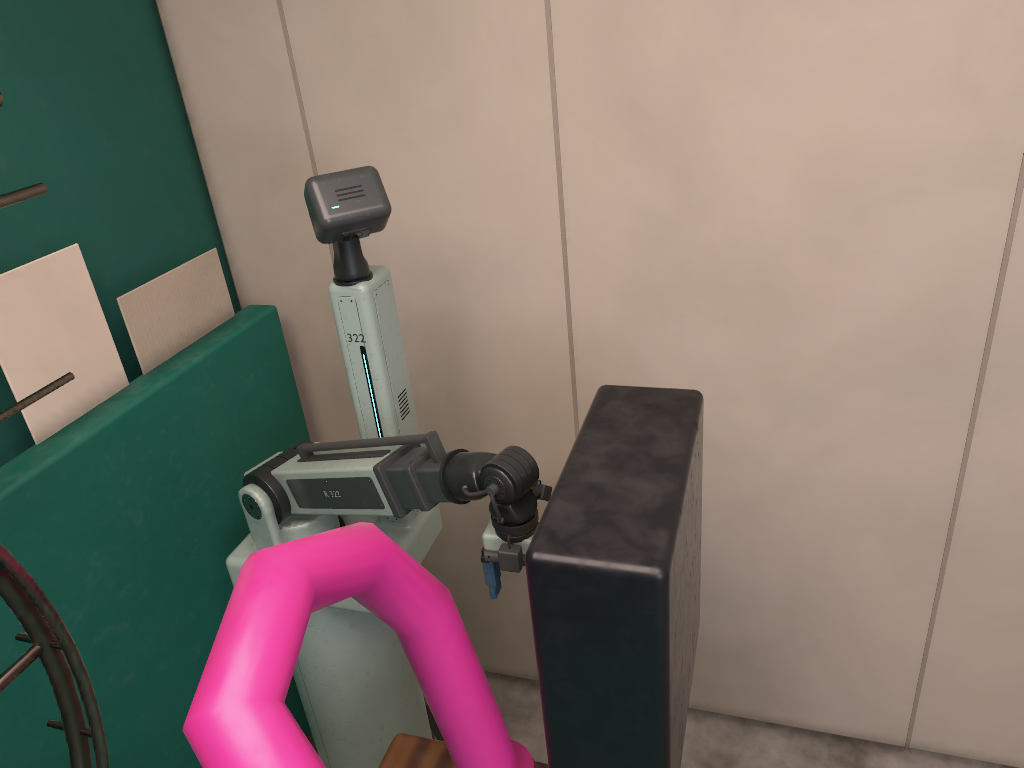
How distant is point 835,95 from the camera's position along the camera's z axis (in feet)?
4.36

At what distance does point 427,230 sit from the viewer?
1.68 meters

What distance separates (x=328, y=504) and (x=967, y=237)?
121.8 centimetres

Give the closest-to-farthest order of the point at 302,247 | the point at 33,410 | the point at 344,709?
the point at 33,410, the point at 344,709, the point at 302,247

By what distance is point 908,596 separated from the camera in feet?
5.74

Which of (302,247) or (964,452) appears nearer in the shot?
(964,452)

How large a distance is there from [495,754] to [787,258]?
3.335 ft

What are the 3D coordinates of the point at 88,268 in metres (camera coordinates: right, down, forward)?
(-0.822, -0.224, 1.506)

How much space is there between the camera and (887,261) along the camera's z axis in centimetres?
142.8

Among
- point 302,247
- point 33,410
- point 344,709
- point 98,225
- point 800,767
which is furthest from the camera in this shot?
point 800,767

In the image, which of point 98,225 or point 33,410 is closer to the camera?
point 33,410

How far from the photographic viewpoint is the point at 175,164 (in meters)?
1.71

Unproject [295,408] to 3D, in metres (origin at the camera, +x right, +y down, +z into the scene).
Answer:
(-0.531, 0.060, 1.902)

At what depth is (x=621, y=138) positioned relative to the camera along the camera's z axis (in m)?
1.47

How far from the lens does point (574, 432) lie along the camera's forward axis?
181.2cm

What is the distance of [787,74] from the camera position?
1.33 m

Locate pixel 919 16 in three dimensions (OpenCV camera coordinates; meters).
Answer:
(0.652, -0.588, 1.240)

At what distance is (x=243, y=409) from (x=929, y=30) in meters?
1.48

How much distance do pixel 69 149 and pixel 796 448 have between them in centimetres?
156.2

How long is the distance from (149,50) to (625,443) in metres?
1.32

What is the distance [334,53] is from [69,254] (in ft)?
2.10

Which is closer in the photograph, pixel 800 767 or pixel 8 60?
pixel 8 60

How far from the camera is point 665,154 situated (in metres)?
1.46
